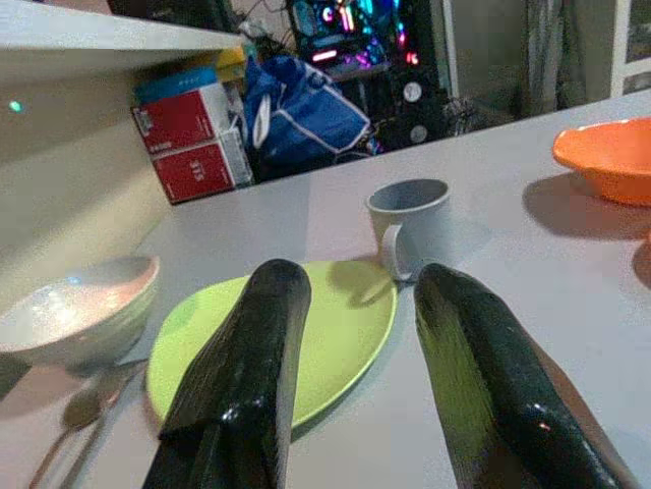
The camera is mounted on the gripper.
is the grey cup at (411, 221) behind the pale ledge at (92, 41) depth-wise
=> no
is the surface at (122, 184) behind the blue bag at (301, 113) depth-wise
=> no
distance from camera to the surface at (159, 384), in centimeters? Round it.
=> Relative to the camera, the surface at (159, 384) sits at a depth of 32 cm.
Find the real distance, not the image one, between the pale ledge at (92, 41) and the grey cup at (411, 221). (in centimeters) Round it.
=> The vector from the pale ledge at (92, 41) to the grey cup at (411, 221) has a length of 38 cm.
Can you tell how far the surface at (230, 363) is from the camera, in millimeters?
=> The surface at (230, 363) sits 63 mm from the camera.
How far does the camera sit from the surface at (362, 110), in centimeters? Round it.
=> In camera coordinates, the surface at (362, 110) has a depth of 111 cm.
